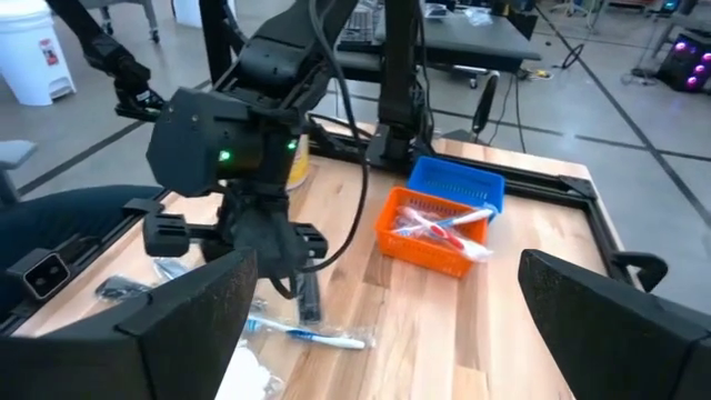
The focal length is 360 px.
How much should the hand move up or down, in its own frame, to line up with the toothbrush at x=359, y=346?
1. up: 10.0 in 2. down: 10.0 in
2

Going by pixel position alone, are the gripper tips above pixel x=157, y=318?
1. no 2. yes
2

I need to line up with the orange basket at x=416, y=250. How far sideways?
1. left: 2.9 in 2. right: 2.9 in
2

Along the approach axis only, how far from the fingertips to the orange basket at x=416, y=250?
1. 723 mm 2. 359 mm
2

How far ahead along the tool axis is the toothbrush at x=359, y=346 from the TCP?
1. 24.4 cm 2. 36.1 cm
1

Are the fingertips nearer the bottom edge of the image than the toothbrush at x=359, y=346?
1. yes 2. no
2

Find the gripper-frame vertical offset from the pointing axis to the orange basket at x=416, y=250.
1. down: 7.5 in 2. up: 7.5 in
1

